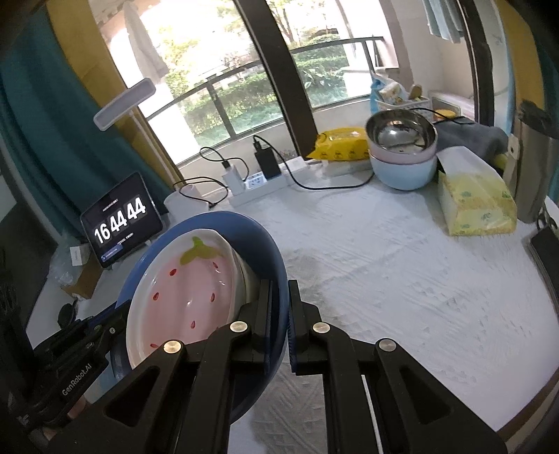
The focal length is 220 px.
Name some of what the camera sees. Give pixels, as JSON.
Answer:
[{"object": "tissue pack", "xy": [475, 199]}]

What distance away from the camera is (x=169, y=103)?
1.55 meters

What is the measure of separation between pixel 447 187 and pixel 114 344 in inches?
15.70

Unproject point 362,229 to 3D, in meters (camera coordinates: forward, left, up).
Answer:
(0.292, -0.124, -0.002)

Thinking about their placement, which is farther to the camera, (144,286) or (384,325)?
(384,325)

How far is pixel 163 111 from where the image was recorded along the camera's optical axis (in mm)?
1589

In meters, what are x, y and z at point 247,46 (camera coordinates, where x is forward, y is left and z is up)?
(1.306, 0.238, 1.519)

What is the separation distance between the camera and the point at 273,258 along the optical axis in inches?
4.72

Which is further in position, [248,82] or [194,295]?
[248,82]

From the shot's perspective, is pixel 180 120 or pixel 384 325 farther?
pixel 180 120

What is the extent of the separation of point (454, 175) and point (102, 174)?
0.76m

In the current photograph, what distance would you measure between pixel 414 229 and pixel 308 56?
6.435 ft

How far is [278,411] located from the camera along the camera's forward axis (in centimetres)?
15.6

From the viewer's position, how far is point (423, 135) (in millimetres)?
255

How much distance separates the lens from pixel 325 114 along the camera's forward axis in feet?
5.71

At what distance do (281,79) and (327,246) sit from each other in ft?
1.42

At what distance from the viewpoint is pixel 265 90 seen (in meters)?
1.62

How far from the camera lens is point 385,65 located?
147.0cm
